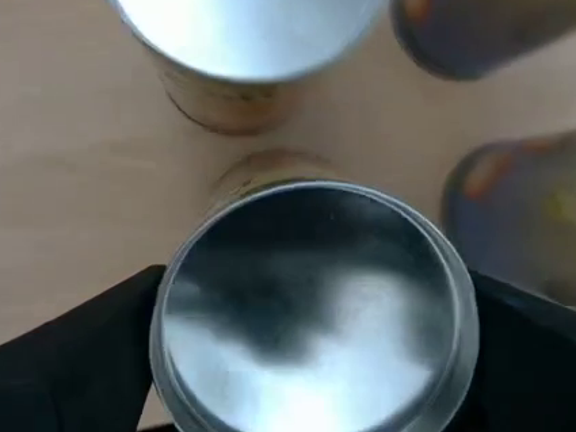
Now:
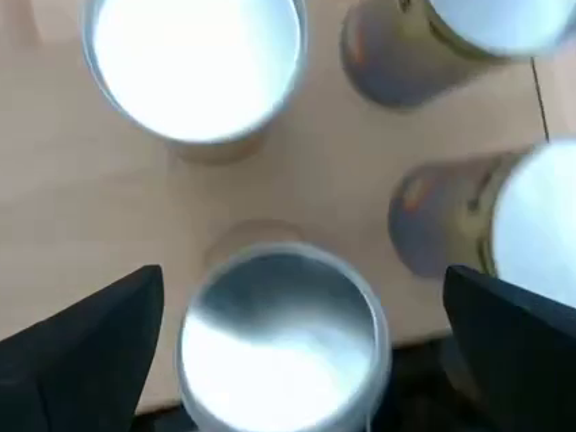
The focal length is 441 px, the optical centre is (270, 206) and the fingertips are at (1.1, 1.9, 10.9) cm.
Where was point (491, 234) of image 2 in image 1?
out of view
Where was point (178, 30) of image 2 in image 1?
out of view
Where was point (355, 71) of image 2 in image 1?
[411, 30]
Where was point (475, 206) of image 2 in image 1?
out of view
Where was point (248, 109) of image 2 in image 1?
[305, 50]
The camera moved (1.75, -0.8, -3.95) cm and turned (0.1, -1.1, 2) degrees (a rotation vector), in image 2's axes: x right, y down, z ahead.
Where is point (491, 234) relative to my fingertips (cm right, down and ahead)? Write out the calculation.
Same point in image 1: out of view, so can't triangulate
Depth by eye ~ 14.3 cm
Right of the camera = (x - centre x) * depth / focal length = (491 - 270) * 14.3 / 441 = 7.2 cm
Down from the camera = (y - centre y) * depth / focal length = (234 - 206) * 14.3 / 441 = 0.9 cm
From the fingertips = (right, down, depth) - fingertips = (7.2, 0.9, 14.3) - (1.1, 1.9, 10.9) = (6.1, -1.0, 3.4) cm
Between the fingers? no
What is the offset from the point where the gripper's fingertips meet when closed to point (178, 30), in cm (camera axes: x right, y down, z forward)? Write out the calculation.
Same point in image 1: out of view, so can't triangulate
Depth by eye ~ 12.8 cm
Right of the camera = (x - centre x) * depth / focal length = (178 - 270) * 12.8 / 441 = -2.7 cm
Down from the camera = (y - centre y) * depth / focal length = (30 - 206) * 12.8 / 441 = -5.1 cm
From the fingertips = (right, down, depth) - fingertips = (-2.7, -5.1, 12.8) - (1.1, 1.9, 10.9) = (-3.8, -7.0, 1.9) cm
Between the fingers? no
